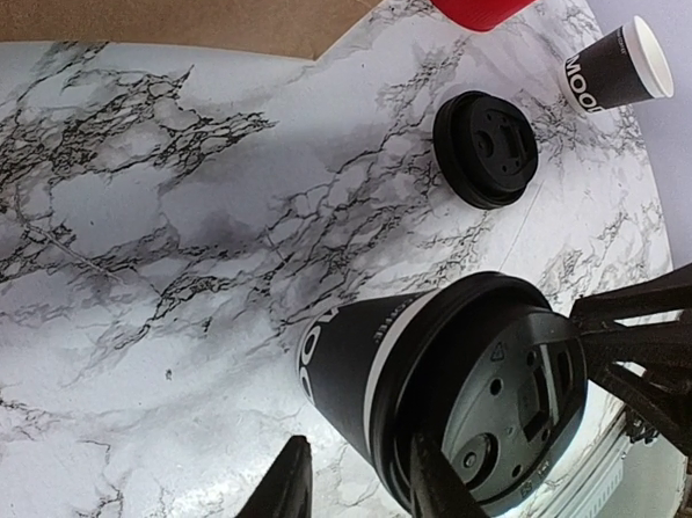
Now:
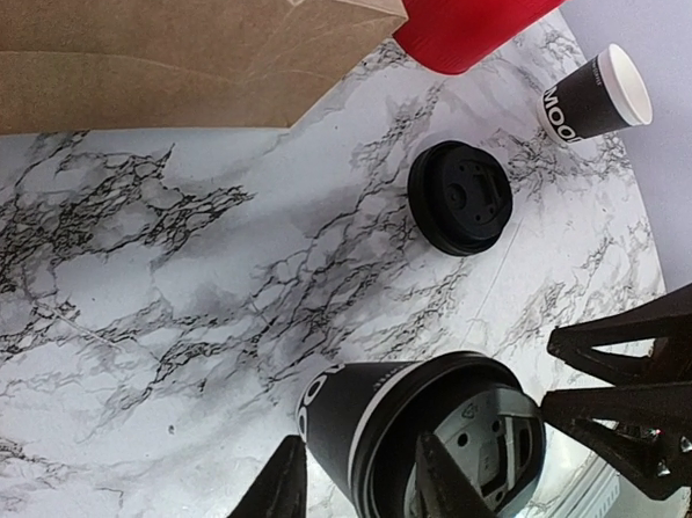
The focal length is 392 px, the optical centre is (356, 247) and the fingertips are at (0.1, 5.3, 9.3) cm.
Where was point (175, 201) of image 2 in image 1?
[190, 122]
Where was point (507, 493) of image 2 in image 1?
[552, 429]
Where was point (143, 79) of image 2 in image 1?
out of view
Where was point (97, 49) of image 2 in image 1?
out of view
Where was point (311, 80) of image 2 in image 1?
[345, 4]
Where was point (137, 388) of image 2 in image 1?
[133, 325]
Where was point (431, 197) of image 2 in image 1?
[458, 142]
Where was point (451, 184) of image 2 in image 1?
[478, 132]
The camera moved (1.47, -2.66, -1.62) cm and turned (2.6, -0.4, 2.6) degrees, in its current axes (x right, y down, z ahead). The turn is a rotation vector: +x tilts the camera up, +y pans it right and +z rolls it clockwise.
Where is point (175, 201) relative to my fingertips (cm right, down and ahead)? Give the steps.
In image 1: (190, 122)
Lens distortion: too large to triangulate
Depth by eye ~ 20.6 cm
Right of the camera ~ -10.3 cm
Down from the camera ~ -2.6 cm
From the fingertips = (right, down, depth) - fingertips = (-10.3, -2.6, 20.6) - (0.1, 5.3, 9.3) = (-10.4, -7.9, 11.3) cm
Would the fingertips close on that exact spot? no
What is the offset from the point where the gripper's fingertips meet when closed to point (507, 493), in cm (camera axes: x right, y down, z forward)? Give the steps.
In image 1: (552, 429)
Lens distortion: too large to triangulate
Depth by eye ~ 13.0 cm
Right of the camera ~ 6.1 cm
Down from the camera ~ 10.0 cm
From the fingertips = (right, down, depth) - fingertips = (6.1, 10.0, 13.0) - (0.1, 5.3, 9.3) = (6.0, 4.7, 3.7) cm
Would the fingertips close on that exact spot? no
